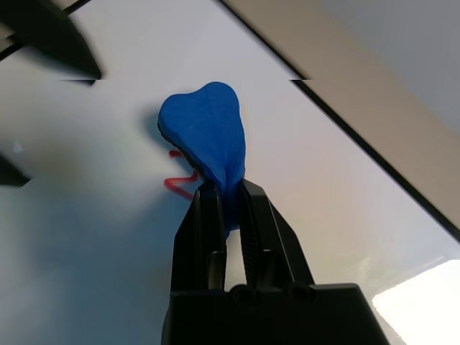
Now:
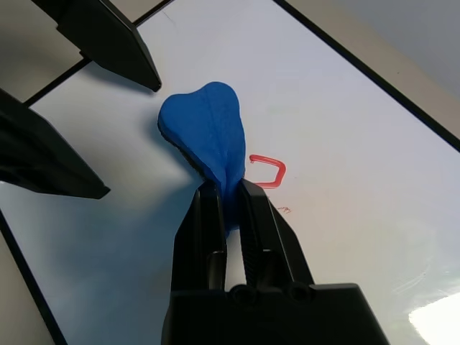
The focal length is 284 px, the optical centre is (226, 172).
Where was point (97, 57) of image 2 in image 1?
[30, 40]
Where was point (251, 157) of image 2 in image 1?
hidden
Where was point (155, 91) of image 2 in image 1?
[96, 78]
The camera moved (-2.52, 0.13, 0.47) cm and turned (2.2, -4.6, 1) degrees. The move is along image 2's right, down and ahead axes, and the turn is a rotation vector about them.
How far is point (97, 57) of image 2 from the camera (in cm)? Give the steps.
In image 1: (30, 40)
Lens distortion: small
With the camera's turn undone = (30, 40) rotated by (-2.2, 4.6, -1) degrees = (63, 62)
Disparity in x = 63 - 97 = -34 px
Pixels from centre = 63 - 226 = -163 px
Depth = (focal length · move right - pixels from centre · move ahead) / disparity = (284 · (-2.52) - (-163) · 0.47) / (-34) = (-715.68 - (-76.61)) / (-34) = -639.07 / (-34) = 18.8 cm
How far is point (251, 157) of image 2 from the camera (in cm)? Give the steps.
In image 1: hidden, so can't triangulate
Depth ≈ 18.4 cm
